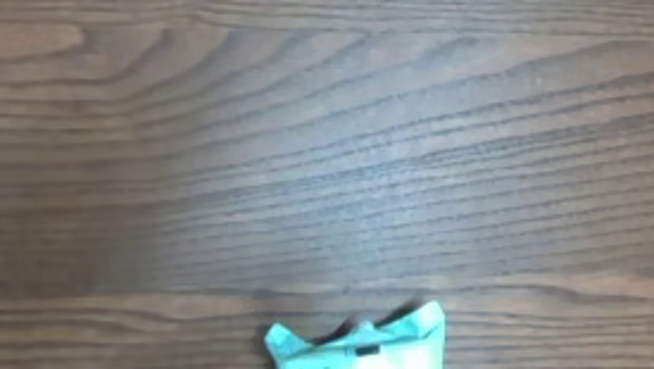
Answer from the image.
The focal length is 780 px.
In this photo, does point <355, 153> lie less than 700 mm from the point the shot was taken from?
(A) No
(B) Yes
B
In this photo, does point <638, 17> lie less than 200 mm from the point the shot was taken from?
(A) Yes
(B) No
B
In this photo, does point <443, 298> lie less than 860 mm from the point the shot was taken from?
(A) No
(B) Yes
B
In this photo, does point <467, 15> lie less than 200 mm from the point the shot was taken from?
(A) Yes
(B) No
B
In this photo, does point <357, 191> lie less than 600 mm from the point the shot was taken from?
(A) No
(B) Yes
B
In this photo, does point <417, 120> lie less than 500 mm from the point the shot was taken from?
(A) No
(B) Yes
B
